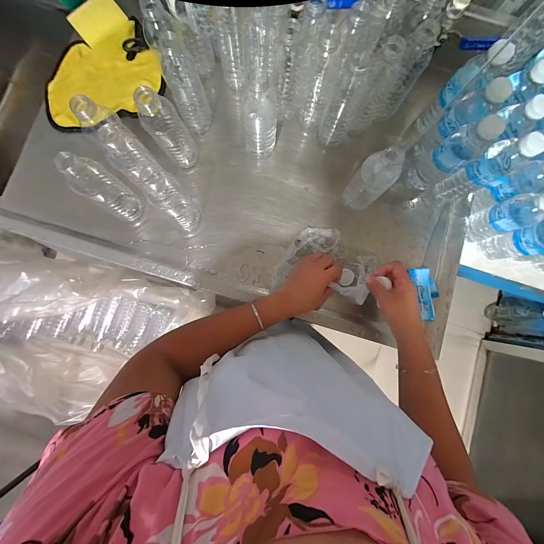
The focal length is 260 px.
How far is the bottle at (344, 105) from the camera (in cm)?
47.0
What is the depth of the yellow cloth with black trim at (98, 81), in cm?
52.8
